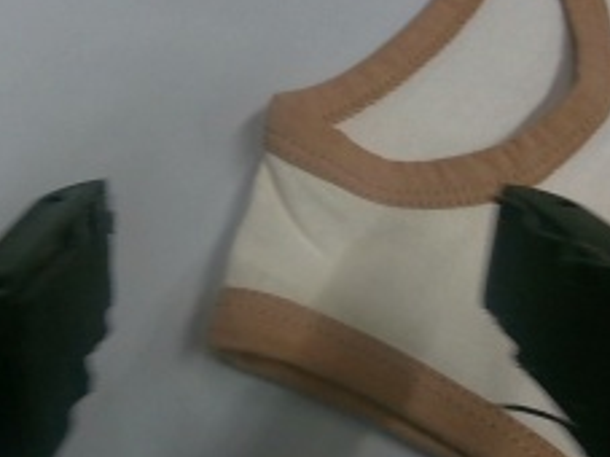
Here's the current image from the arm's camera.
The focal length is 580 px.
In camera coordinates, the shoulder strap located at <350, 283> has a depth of 0.126m.
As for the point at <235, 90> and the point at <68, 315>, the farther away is the point at <235, 90>.
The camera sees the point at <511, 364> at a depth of 0.125m.
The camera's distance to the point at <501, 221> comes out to 0.093m.
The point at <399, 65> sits 0.151m from the camera.
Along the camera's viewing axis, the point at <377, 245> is 0.130m out.
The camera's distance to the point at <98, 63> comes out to 0.138m.
